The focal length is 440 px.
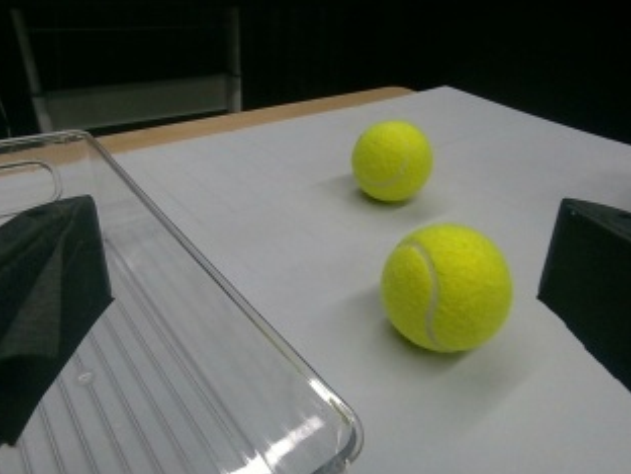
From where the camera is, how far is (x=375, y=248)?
32.0cm

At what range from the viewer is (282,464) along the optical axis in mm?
179

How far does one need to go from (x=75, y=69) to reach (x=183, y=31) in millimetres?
412

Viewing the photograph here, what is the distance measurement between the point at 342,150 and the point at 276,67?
1589 mm

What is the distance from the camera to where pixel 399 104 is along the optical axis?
2.073 feet

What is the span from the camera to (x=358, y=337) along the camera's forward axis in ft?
0.800

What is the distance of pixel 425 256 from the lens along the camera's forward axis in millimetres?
214

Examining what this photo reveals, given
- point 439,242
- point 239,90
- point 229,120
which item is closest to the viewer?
point 439,242

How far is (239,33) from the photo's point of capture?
1730 millimetres

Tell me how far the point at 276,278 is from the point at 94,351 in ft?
0.366

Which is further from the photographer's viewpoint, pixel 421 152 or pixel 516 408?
pixel 421 152

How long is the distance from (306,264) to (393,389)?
0.107 metres

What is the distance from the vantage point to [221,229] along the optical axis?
0.322 metres

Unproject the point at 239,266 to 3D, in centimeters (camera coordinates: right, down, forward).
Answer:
(-5.0, 1.9, 28.8)

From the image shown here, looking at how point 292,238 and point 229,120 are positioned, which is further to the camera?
point 229,120

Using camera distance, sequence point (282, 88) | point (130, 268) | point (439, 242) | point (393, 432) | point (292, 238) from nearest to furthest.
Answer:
point (393, 432)
point (439, 242)
point (130, 268)
point (292, 238)
point (282, 88)

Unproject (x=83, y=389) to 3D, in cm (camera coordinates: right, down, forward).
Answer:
(-10.6, 7.0, 19.7)

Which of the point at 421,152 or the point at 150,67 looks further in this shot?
the point at 150,67

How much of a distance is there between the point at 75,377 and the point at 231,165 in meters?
0.255

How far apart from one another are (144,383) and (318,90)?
6.706ft

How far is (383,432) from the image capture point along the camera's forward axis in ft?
0.643

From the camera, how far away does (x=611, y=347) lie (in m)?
0.075

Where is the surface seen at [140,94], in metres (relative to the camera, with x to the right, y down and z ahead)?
(-0.657, -0.535, 1.625)
